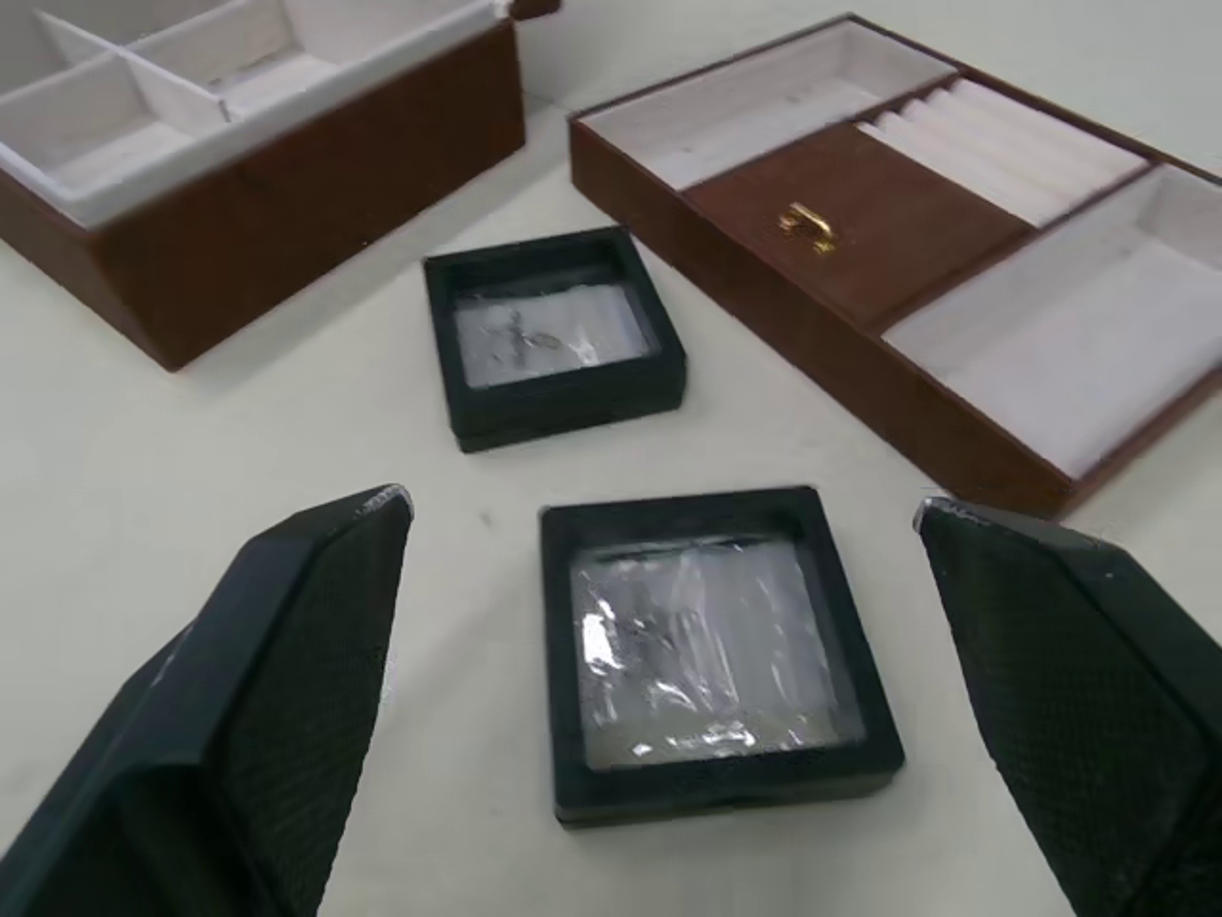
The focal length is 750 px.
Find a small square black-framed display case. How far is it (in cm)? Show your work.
Location: (558, 342)
Opposite edges: (440, 356), (668, 316)
Size in the image = sqrt((668 - 440)**2 + (356 - 316)**2) = 231 px
Real size ~ 6.5 cm
Depth = focal length * real size / size in the image = 750 * 6.5 / 231 = 21.1 cm
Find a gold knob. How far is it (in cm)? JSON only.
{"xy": [799, 218], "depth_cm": 22.5}
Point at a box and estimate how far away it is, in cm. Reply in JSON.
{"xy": [990, 272], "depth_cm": 21.0}
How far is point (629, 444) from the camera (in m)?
0.206
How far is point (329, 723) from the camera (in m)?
0.074
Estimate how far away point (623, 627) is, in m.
0.169
